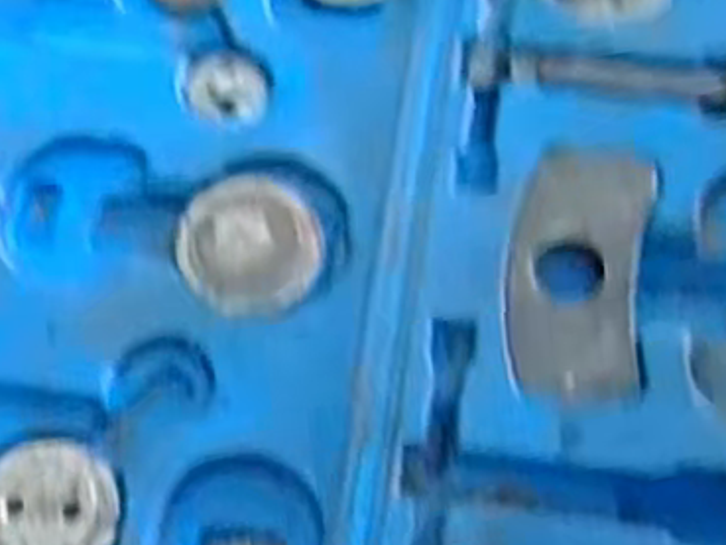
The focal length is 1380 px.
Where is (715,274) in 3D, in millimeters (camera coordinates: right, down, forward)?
(125, 1, 490)

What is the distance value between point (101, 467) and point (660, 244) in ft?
0.692

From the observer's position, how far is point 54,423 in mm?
474

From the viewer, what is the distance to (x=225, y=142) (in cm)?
52.3

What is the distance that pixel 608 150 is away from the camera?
0.505 m

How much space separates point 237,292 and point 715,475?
0.583 feet

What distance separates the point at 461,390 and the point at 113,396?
121 millimetres

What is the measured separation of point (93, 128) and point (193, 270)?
0.073m

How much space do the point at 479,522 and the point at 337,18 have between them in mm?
216

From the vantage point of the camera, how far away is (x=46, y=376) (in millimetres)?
479

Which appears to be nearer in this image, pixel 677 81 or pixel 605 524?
pixel 605 524

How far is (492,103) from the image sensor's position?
0.518 metres

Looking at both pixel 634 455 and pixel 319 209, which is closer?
pixel 634 455

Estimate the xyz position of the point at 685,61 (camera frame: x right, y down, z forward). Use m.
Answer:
(0.122, -0.079, 0.524)

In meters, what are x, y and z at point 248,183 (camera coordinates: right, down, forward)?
(-0.042, -0.033, 0.513)

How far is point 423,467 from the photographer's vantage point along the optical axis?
0.464m

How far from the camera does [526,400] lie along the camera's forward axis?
0.469 meters

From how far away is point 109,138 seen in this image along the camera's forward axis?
523 mm

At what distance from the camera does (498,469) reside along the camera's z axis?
0.461 metres

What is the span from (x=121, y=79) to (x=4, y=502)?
17.1cm

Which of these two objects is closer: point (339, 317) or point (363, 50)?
point (339, 317)
